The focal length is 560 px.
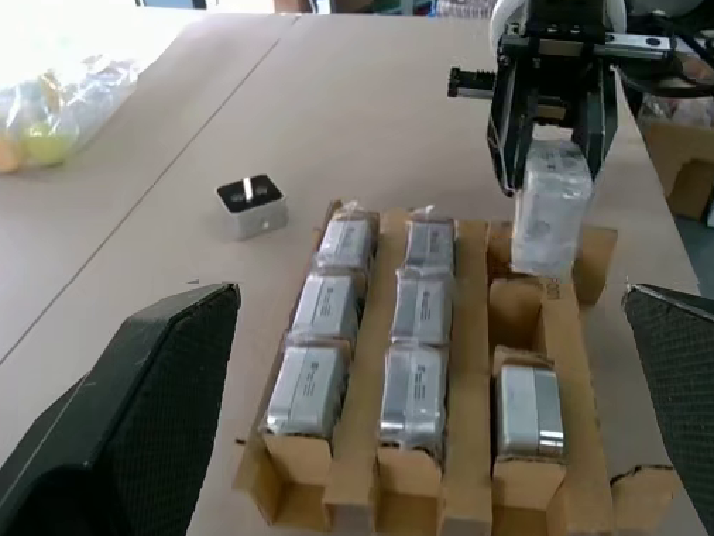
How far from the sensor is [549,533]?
0.210 metres

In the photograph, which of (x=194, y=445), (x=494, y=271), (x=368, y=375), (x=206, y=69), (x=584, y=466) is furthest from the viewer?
(x=206, y=69)

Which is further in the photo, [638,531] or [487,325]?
[487,325]

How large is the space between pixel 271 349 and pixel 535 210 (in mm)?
159

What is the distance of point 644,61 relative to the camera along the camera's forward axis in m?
0.243

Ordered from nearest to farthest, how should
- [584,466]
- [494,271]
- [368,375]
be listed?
[584,466] < [368,375] < [494,271]

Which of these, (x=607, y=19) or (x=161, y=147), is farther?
(x=161, y=147)

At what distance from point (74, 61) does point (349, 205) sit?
14.45 inches

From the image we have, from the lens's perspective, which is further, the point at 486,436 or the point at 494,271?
the point at 494,271

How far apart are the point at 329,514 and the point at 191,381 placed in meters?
0.159

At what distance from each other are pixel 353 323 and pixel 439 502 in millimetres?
86

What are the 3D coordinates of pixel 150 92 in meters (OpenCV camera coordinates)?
(-0.204, -0.174, 0.558)

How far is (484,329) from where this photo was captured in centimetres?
25.6

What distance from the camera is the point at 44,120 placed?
0.437 meters

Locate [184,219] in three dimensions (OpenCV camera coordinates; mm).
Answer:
(-120, -34, 394)

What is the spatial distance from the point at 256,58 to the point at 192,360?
599 millimetres

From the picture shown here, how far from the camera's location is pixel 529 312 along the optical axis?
10.73 inches

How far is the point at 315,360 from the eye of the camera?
23.6cm

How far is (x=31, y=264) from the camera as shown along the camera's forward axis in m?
0.359

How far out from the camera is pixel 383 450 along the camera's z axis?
0.206 m

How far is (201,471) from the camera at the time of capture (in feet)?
0.269

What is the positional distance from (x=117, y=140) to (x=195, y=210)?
0.144 metres

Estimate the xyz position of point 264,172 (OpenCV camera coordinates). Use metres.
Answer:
(-0.072, -0.074, 0.439)
